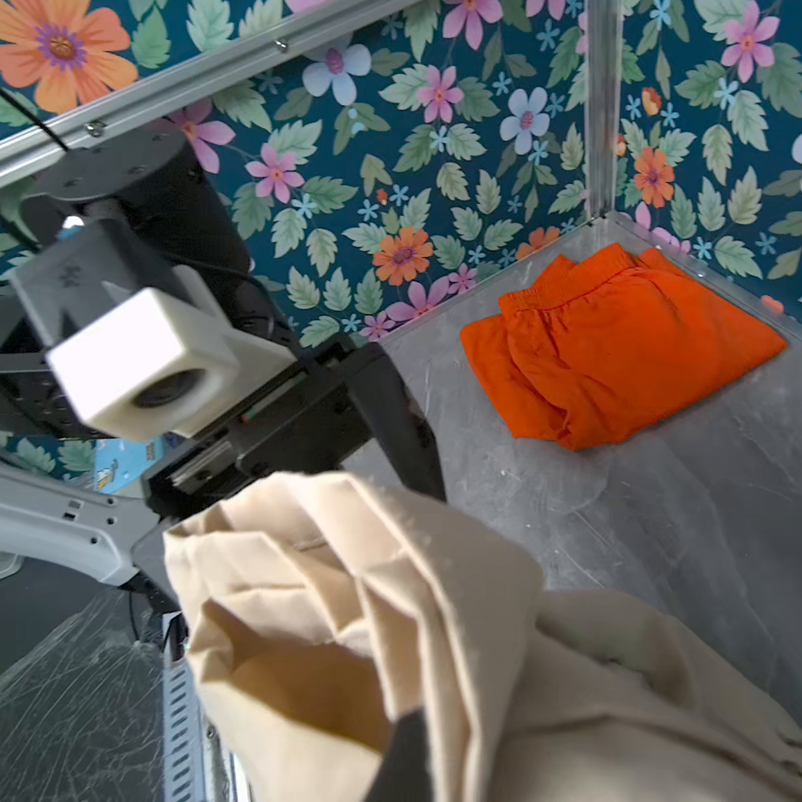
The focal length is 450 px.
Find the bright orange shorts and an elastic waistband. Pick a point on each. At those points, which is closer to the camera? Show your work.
Bright orange shorts: pixel (615, 343), depth ~ 60.2 cm
Elastic waistband: pixel (562, 285), depth ~ 67.0 cm
Compare the depths: 60.2 < 67.0
Answer: bright orange shorts
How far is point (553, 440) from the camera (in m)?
0.544
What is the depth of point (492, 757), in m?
0.060
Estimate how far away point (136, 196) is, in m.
0.173
